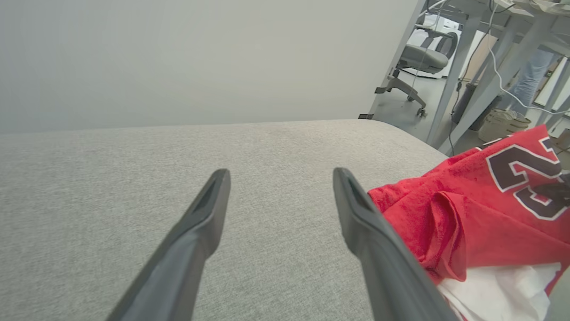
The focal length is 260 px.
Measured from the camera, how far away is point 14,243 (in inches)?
6.84

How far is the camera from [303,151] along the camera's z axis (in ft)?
1.29

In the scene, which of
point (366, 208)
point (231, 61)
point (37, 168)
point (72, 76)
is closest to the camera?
point (366, 208)

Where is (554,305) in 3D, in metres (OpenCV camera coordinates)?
(0.291, 0.157, 0.276)

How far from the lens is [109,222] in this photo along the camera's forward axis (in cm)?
20.8

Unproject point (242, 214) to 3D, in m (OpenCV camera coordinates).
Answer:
(-0.042, 0.053, 0.253)

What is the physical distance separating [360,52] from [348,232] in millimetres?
733

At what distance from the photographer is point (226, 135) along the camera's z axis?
39.3 centimetres

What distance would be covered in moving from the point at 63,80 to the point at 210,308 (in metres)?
0.53

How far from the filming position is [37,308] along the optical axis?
0.15 meters

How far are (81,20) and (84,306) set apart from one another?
48.6 cm

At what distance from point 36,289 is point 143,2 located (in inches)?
18.94

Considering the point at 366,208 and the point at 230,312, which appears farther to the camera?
the point at 230,312

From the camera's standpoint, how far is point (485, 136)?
189.2 cm

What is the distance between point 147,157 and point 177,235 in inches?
10.27

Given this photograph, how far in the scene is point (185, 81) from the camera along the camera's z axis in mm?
562

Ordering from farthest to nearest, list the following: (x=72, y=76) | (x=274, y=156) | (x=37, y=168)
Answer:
(x=72, y=76)
(x=274, y=156)
(x=37, y=168)

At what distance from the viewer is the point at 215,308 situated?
177 mm

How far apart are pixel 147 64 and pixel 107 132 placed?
237 millimetres

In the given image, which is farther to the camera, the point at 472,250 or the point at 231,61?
the point at 231,61

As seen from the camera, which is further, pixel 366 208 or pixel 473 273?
pixel 473 273

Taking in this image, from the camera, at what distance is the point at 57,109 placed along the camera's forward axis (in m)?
0.48

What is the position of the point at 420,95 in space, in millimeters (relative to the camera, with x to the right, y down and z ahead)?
(1264, -604, 2469)
